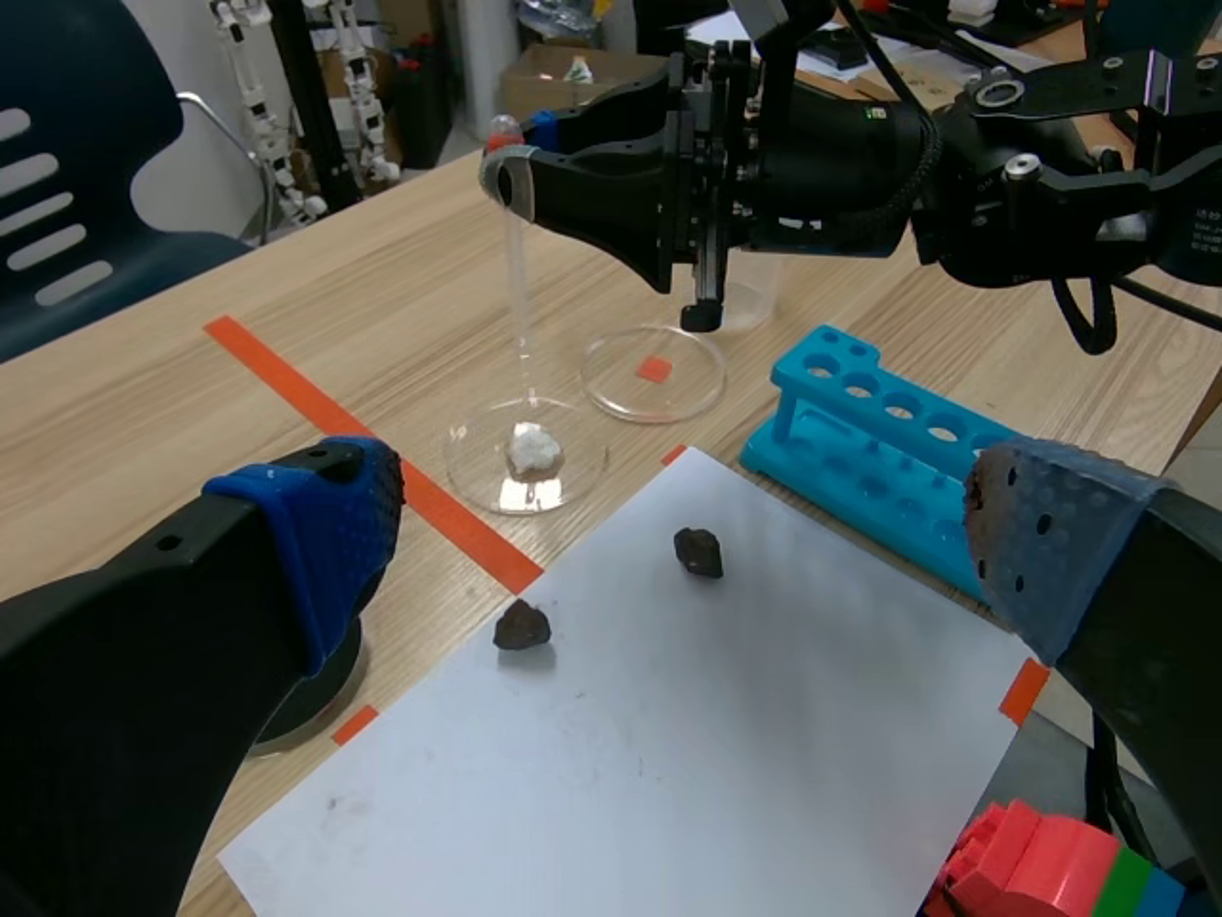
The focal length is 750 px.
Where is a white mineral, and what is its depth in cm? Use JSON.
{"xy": [537, 449], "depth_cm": 42.2}
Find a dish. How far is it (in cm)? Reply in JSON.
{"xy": [575, 469], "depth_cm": 42.5}
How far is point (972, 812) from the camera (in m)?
0.302
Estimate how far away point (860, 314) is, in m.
0.525
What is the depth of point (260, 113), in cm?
166.5
